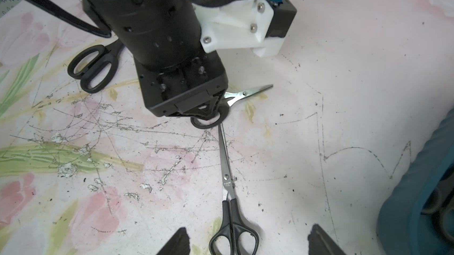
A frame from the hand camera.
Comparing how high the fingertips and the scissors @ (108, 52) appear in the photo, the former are lower.
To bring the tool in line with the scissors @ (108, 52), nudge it left.
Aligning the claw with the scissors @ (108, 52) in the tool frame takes 221 millimeters left and 69 millimeters up.
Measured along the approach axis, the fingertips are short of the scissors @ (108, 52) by 241 millimeters.
